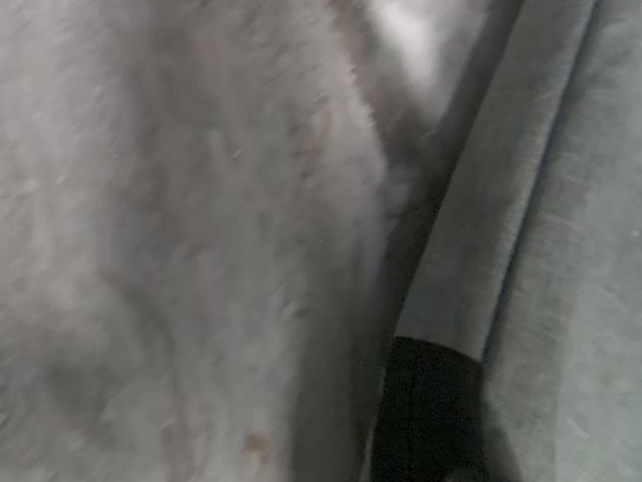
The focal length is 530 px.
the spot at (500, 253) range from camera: 5.5 inches.
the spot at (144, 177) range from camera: 4.3 inches.
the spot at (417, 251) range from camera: 6.2 inches.
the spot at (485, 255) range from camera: 5.5 inches.
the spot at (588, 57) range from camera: 6.6 inches.
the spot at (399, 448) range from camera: 4.7 inches.
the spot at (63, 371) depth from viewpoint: 3.9 inches.
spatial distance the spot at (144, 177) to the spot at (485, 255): 3.2 inches.
